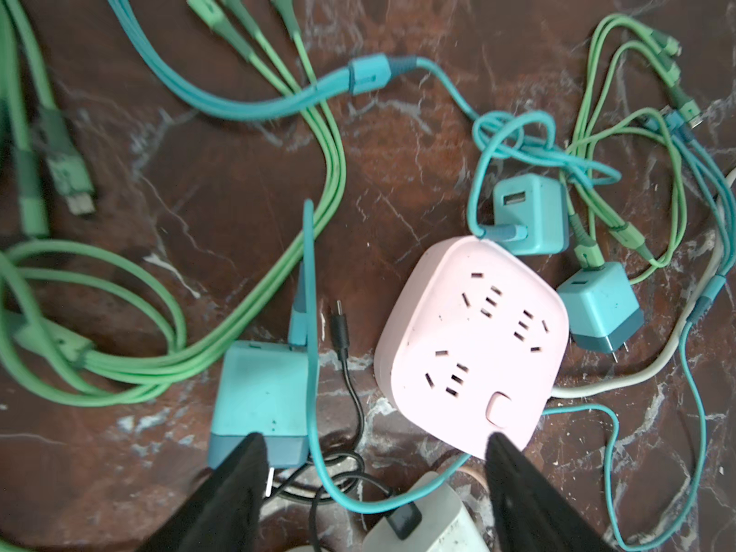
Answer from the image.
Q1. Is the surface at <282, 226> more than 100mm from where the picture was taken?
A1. yes

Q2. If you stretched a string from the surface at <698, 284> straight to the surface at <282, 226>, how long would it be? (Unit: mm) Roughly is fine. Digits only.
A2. 341

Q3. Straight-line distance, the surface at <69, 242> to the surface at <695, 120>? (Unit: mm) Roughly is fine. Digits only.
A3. 431

